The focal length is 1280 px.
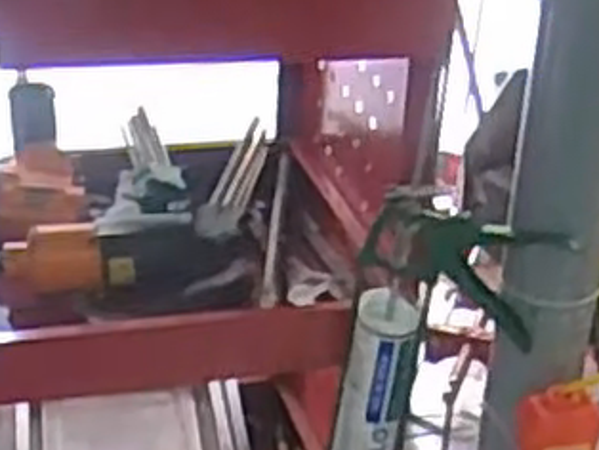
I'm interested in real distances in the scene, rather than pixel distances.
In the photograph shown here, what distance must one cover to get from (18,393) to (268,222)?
1.079 feet

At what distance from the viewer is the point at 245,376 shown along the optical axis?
133.7cm

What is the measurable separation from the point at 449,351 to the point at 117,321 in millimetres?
540

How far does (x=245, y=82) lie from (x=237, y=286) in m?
0.29

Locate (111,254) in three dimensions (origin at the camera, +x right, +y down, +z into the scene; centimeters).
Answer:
(-15.7, 2.4, 106.8)

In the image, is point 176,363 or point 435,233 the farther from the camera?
point 176,363

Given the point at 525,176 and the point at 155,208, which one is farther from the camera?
the point at 155,208

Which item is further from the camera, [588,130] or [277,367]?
[277,367]

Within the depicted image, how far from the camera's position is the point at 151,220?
3.567 feet

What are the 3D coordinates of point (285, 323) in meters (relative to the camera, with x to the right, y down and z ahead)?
(-0.015, 0.102, 1.329)

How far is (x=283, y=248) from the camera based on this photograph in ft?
3.77

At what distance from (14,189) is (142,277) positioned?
0.16 m

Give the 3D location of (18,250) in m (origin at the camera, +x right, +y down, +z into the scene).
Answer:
(-0.233, 0.021, 1.061)

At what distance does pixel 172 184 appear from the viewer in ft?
3.75

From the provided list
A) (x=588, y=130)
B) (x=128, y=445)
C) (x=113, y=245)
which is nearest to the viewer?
(x=588, y=130)

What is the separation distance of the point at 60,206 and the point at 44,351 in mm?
226

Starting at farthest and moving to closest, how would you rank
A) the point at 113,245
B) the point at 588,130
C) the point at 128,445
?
1. the point at 128,445
2. the point at 113,245
3. the point at 588,130

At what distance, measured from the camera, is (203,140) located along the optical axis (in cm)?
125.6

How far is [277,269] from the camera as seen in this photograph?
1.11m

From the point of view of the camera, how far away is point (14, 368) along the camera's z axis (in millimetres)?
1291

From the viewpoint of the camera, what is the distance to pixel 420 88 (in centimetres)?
91.4

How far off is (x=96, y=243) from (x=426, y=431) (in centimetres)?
58.7

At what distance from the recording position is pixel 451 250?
3.081 feet
